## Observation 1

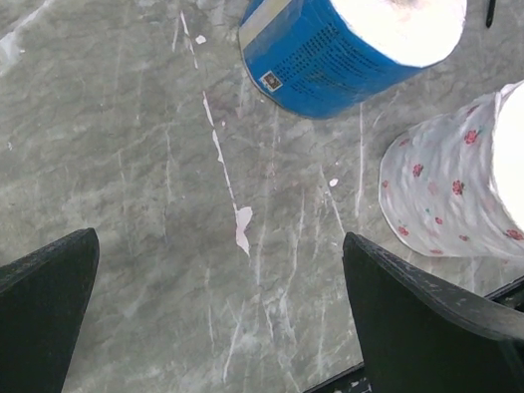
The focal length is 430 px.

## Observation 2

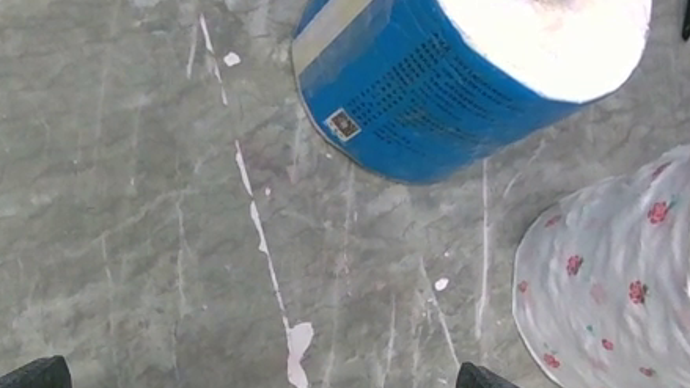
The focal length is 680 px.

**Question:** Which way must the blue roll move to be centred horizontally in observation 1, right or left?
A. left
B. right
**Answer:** A

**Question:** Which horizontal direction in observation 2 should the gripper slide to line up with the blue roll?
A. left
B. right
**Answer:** B

